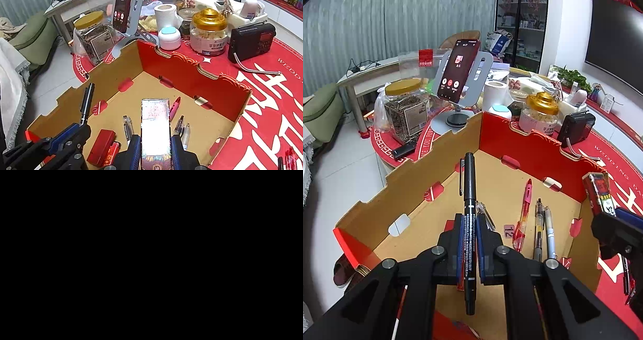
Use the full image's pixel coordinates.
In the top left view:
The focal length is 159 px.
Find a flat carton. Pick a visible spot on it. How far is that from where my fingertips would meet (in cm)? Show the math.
Where the fingertips would meet: at (157, 142), depth ≈ 12.9 cm
Flat carton: at (156, 136), depth ≈ 11.8 cm
Forward = object depth - fingertip depth = 11.8 - 12.9 = -1.1 cm
Right of the fingertips ≈ -0.1 cm
Down from the fingertips ≈ -0.8 cm
Total distance = √(forward² + right² + down²) = √((-1.1)² + (-0.1)² + (-0.8)²) = 1.4 cm
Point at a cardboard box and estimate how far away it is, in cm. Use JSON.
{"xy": [221, 108], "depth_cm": 26.5}
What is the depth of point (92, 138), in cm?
28.3
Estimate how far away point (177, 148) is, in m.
0.10
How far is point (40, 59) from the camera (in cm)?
114.4
